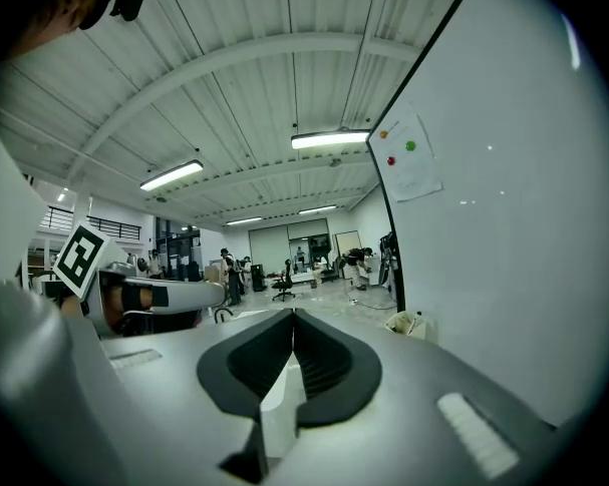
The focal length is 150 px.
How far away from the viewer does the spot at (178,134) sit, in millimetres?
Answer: 1302 mm
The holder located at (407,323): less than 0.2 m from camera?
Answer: No
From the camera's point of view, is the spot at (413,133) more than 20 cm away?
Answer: Yes
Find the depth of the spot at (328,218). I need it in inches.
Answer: 192.5 in
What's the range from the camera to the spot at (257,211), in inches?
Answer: 167.7 in
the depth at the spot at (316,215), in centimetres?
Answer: 484.2 cm
